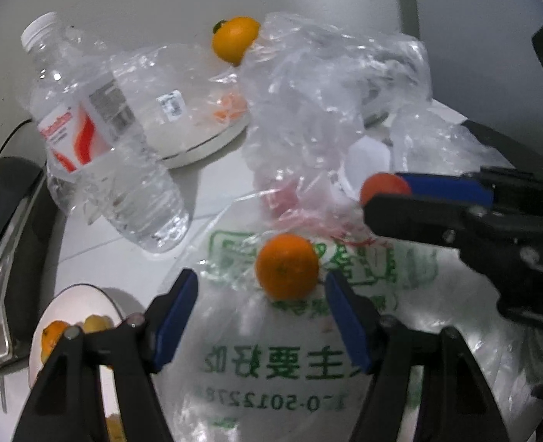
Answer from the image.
<question>Can you tell if the orange mandarin at pixel (287,266) is closer to the camera than the spot at (142,351)? (yes/no)</question>
<answer>No</answer>
<question>Say whether the spot at (250,376) is located less than 0.09 m from the camera that shot this. (yes/no)</question>
<answer>No</answer>
<question>Tell me how far into the scene the white bowl at pixel (69,301) sits, measured from the camera.</question>
<answer>About 0.154 m</answer>
<question>For this image, determine the depth of the spot at (399,279).</question>
<answer>About 0.140 m</answer>
<question>Is the spot at (262,215) further back in the scene than the spot at (375,212)? (yes/no)</question>
<answer>Yes</answer>
<question>So how far away from us is the spot at (436,238) in this picture?</question>
<answer>About 0.070 m</answer>
